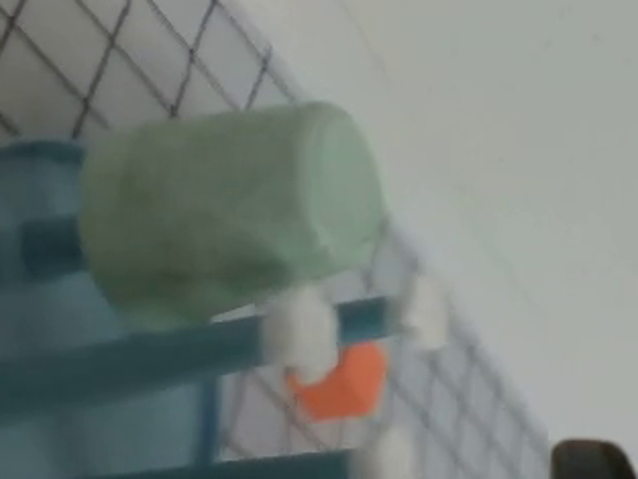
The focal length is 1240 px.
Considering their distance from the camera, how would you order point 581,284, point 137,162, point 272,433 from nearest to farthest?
point 137,162 < point 272,433 < point 581,284

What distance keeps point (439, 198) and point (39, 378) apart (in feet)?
1.31

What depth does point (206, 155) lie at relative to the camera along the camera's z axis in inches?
17.80

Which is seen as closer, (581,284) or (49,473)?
(49,473)

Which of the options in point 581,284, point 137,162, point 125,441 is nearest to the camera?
point 137,162

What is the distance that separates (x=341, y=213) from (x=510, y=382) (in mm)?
551

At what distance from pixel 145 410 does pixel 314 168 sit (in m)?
0.18

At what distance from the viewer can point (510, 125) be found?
751 mm

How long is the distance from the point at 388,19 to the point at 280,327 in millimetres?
326

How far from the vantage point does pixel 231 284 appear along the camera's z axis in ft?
1.51

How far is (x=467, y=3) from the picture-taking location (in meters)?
0.69

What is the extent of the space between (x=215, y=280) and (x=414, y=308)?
9.4 cm

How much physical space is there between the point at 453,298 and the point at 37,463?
1.455 feet

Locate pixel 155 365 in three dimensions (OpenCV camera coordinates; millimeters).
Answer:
(-58, 45, 455)

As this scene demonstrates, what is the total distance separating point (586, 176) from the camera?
0.77 meters

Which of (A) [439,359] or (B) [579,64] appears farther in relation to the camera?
(A) [439,359]

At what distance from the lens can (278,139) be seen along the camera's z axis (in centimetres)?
44.4

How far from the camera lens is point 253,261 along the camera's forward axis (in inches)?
17.81

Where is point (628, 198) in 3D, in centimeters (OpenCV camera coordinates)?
(19.8, -2.6, 77.8)

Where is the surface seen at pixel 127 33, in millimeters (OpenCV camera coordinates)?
(-92, -100, 618)

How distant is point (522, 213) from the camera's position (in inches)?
31.92

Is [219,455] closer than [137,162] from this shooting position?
No

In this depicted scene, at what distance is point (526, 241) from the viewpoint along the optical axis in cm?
83.2
